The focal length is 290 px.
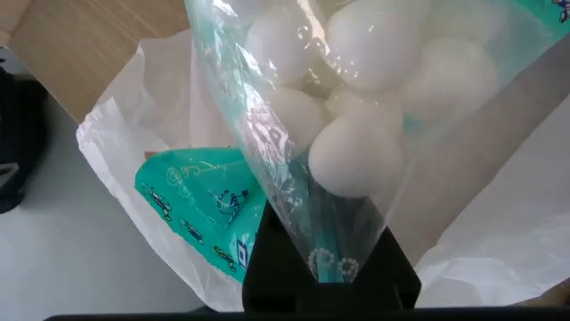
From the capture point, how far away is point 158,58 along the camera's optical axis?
0.19 meters

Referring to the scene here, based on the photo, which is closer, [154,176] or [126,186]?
[154,176]

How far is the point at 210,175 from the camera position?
10.8 cm

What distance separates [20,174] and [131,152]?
1.52 meters

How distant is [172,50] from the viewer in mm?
191

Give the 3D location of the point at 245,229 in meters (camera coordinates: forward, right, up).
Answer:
(0.108, -0.015, -0.025)

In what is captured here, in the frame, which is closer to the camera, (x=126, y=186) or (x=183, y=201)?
(x=183, y=201)

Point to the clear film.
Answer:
[329,267]

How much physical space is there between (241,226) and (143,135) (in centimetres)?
10.0

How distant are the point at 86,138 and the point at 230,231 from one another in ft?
0.36

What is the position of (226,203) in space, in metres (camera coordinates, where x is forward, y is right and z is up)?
(0.111, -0.022, -0.016)

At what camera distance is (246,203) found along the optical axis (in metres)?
0.11

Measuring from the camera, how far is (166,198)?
0.11 meters

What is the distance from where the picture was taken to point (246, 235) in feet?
0.35

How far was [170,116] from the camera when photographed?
0.18 meters

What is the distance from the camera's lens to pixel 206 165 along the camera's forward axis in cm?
10.8

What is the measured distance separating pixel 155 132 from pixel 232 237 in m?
0.10

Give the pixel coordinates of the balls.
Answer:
[357, 116]
